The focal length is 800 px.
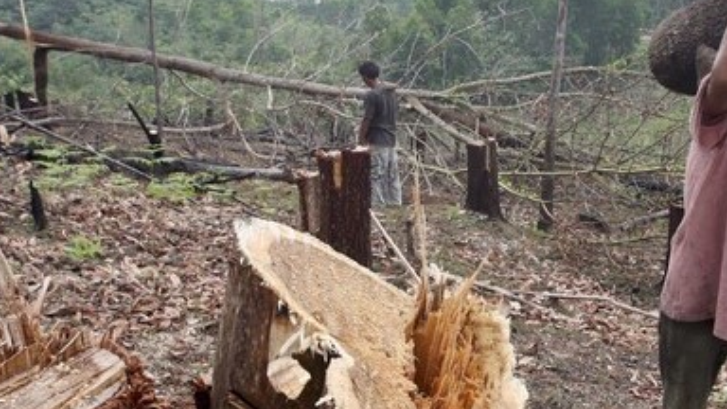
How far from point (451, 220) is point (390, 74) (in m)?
4.82

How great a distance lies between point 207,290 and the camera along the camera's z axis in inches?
220

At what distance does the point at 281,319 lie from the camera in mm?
1596

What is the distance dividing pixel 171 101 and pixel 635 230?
27.0 ft

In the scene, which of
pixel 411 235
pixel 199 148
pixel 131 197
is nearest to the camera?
pixel 411 235

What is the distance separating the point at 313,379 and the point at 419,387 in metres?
0.32

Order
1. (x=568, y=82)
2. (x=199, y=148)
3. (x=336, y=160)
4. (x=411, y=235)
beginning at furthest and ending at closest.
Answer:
(x=199, y=148)
(x=568, y=82)
(x=411, y=235)
(x=336, y=160)

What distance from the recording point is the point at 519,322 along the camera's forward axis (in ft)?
18.9

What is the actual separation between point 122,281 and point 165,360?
1.38 metres

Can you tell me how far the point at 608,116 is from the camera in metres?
9.09

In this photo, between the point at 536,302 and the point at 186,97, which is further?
the point at 186,97

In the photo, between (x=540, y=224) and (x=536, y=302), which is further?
(x=540, y=224)

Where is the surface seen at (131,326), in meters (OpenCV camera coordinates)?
(-1.36, 0.73, 4.81)

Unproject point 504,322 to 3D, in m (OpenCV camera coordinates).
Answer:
(0.34, 0.28, 1.87)

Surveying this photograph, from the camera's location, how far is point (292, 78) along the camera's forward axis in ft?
38.6

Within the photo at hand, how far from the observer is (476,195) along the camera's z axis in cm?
865

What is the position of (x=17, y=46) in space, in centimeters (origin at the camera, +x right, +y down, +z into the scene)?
(-1125, -512, 2769)

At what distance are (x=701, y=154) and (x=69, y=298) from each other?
413cm

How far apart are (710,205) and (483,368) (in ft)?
3.15

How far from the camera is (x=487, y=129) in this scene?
32.7ft

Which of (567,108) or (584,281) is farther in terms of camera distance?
(567,108)

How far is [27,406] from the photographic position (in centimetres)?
151

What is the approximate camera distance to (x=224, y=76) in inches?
451
